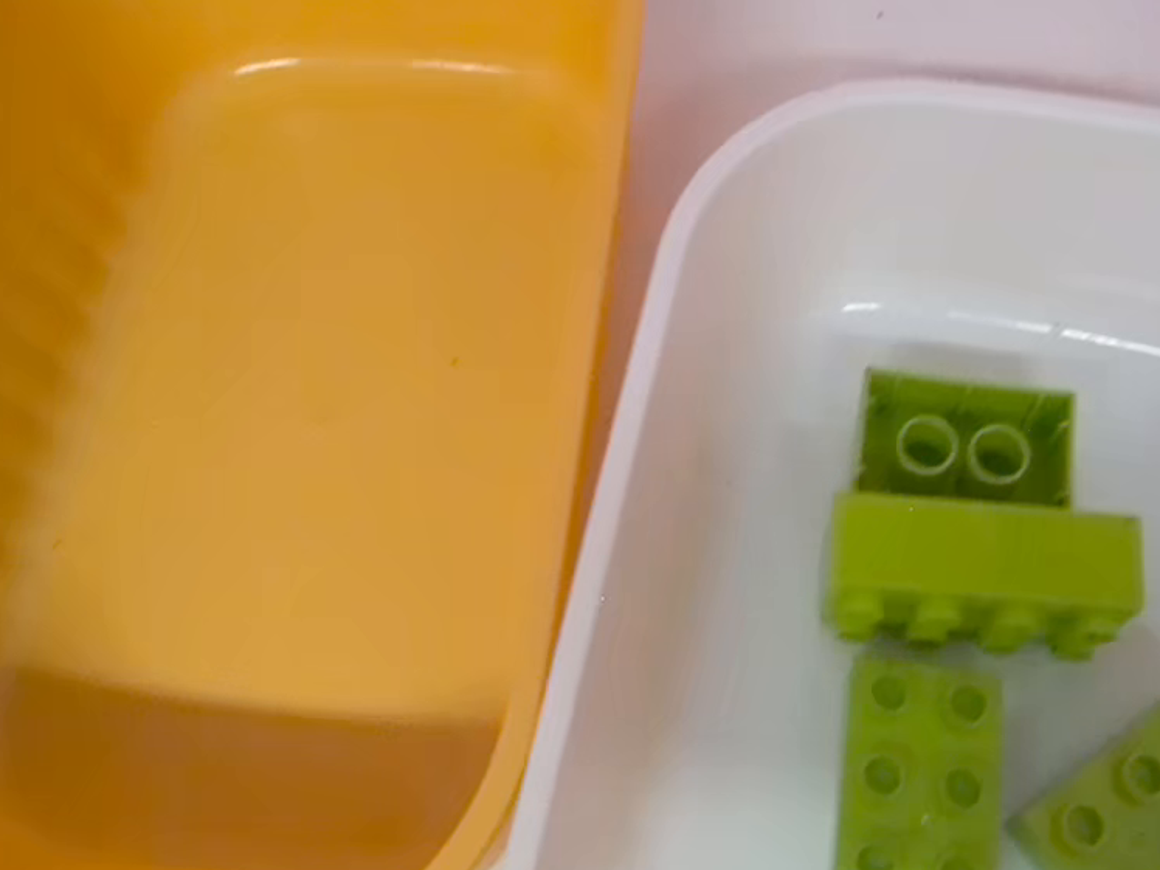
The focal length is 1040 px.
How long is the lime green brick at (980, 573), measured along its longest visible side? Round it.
End to end, the lime green brick at (980, 573) spans about 6 centimeters.

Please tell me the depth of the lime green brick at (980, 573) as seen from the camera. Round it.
The range from the camera to the lime green brick at (980, 573) is 21 centimeters.

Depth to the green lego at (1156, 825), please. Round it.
In this image, the depth of the green lego at (1156, 825) is roughly 20 centimeters.

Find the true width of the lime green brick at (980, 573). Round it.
The true width of the lime green brick at (980, 573) is 3 centimeters.

